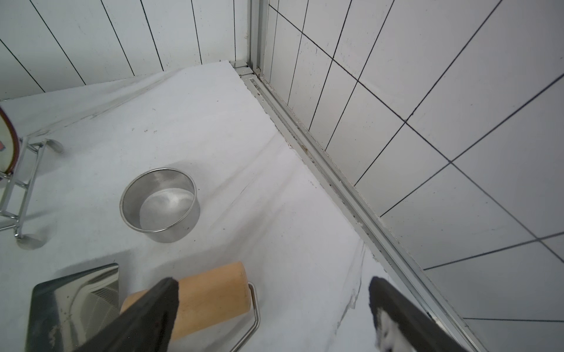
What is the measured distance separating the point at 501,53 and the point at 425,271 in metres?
0.242

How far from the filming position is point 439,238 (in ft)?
0.801

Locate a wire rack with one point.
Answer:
(26, 203)

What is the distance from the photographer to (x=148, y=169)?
0.845 ft

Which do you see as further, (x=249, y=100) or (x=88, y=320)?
(x=249, y=100)

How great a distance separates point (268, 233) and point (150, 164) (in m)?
0.179

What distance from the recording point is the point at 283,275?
209mm

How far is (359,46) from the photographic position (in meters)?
0.269

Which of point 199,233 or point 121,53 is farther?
point 121,53

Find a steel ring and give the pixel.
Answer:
(160, 204)

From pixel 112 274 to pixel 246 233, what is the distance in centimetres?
12.9

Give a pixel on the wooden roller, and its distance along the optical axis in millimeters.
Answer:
(210, 292), 153 millimeters

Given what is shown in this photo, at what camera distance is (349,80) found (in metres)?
0.296

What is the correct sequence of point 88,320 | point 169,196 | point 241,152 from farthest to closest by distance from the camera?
point 241,152 → point 169,196 → point 88,320

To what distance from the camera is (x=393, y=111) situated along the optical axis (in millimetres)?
256

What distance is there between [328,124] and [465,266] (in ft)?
0.844

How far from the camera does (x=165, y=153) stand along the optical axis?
0.276 meters

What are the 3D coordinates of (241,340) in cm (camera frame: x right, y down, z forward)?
(-3.0, 13.1, 17.0)

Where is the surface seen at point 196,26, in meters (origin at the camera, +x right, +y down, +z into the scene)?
(-0.151, -0.266, 0.373)

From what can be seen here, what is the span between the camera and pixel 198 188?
0.828 ft
